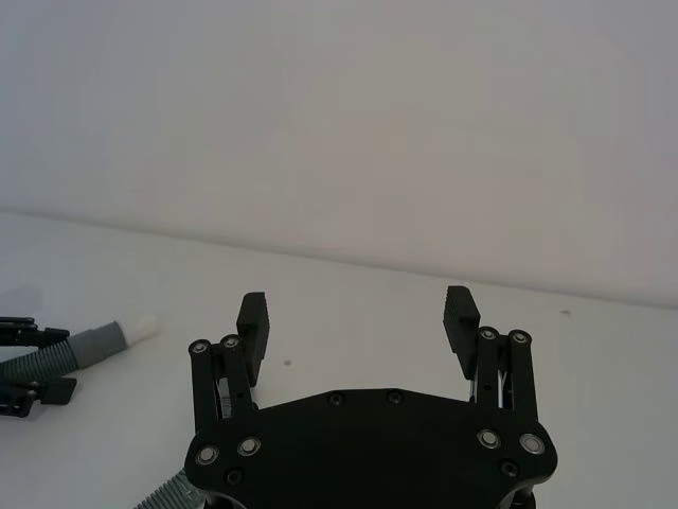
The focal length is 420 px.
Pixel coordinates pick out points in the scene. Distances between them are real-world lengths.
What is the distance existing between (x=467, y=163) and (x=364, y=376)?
0.220 m

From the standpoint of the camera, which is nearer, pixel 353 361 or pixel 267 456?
pixel 267 456

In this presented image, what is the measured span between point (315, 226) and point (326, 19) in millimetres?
211

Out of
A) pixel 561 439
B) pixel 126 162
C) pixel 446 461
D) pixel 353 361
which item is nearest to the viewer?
pixel 446 461

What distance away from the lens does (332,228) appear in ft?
1.568

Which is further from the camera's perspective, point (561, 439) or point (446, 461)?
point (561, 439)

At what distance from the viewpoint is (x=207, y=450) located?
0.339 feet

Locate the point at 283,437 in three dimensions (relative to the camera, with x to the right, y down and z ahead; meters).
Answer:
(-0.015, 0.047, 0.106)

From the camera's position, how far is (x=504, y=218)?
417 millimetres

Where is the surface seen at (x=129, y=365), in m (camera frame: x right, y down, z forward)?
(-0.176, 0.092, 0.344)

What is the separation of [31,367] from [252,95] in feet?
0.988

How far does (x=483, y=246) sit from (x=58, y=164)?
0.521 meters

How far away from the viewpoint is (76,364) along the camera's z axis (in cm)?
32.1

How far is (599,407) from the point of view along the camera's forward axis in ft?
1.022

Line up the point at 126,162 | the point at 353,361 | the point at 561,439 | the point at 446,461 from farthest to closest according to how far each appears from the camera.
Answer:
the point at 126,162 → the point at 353,361 → the point at 561,439 → the point at 446,461

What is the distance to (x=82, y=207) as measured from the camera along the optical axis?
54.7 cm

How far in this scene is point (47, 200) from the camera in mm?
554

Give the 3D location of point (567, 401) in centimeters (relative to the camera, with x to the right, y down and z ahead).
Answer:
(17.4, 11.3, 31.8)

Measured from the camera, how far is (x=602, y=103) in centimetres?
34.4

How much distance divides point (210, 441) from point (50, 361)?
27.2cm

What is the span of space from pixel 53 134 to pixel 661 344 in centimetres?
68.5

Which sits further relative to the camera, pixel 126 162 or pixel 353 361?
pixel 126 162

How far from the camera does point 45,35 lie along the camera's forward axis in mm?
431
